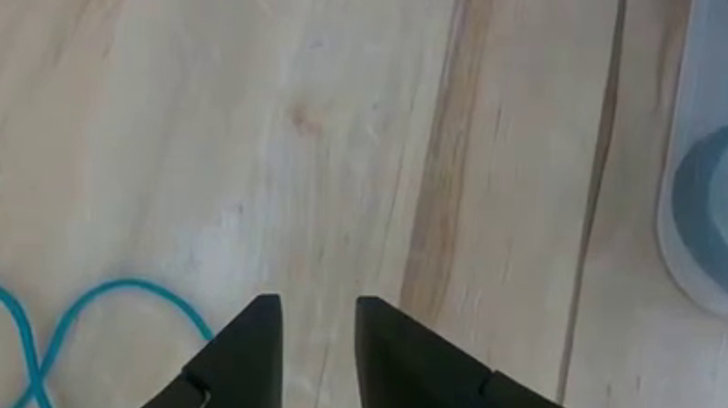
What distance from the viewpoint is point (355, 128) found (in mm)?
160

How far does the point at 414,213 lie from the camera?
16.0cm

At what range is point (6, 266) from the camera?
0.142m

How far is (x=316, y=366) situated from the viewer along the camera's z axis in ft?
0.494

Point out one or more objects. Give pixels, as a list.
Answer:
- teal band [37,375]

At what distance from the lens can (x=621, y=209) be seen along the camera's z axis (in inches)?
6.60

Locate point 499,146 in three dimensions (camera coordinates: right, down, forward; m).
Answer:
(0.035, -0.015, 0.165)

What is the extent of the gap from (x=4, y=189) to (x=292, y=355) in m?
0.086

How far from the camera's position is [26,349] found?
0.460 feet

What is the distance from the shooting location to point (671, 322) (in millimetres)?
166

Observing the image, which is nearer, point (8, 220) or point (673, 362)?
point (8, 220)

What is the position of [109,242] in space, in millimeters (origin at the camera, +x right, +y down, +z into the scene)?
(-65, 10, 147)

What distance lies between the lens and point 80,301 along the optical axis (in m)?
0.143

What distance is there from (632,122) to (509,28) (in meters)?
0.041

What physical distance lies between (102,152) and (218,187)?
0.105 feet

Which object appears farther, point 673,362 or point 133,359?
point 673,362

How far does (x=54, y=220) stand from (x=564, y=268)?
0.132 metres
